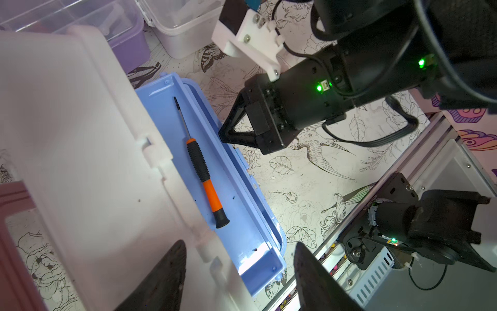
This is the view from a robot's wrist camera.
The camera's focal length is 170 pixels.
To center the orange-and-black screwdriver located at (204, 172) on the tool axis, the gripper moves 2.2 in to the left and 2.2 in down.
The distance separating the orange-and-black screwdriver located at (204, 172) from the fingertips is 7.1 in.
